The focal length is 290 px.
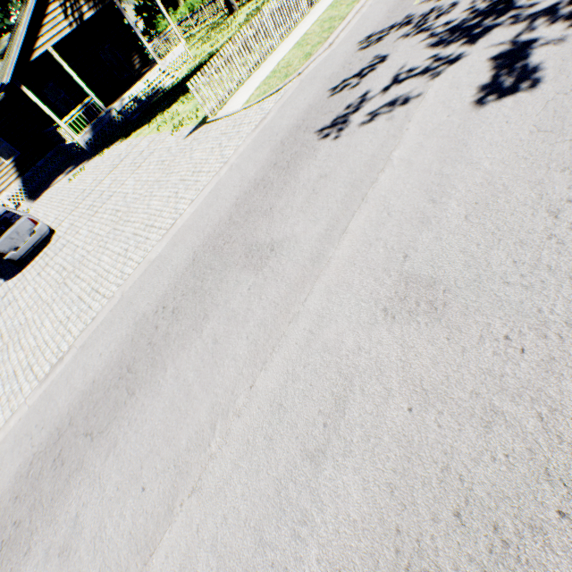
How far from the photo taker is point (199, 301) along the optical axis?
511cm

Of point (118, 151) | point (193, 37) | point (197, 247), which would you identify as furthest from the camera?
point (193, 37)

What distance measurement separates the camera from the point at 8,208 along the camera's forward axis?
435 inches

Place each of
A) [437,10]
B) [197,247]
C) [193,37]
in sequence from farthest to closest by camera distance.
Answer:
[193,37]
[437,10]
[197,247]

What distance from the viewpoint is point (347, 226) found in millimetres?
4500

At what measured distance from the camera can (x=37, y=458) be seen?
4.77 meters

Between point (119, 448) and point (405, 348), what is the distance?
4160 millimetres

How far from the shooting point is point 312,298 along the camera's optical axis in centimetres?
403

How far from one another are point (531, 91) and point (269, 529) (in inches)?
265

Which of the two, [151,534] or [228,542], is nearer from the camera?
[228,542]

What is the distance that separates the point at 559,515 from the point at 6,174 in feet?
89.1

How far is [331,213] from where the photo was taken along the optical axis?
4.84m

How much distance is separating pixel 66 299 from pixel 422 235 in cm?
859

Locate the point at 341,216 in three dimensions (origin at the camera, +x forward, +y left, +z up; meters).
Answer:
(4.68, -0.91, 1.13)

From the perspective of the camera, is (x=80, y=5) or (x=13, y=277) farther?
(x=80, y=5)

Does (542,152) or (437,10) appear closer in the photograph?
(542,152)

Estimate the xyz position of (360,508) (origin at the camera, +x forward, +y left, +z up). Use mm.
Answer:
(2535, -662, -1969)

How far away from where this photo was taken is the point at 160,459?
12.1 feet

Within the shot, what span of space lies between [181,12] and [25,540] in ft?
148

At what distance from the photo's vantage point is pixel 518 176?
143 inches

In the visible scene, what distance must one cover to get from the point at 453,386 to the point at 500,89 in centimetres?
493

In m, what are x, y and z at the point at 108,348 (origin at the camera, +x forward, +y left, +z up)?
(5.58, 3.46, -1.21)

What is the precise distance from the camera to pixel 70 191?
587 inches
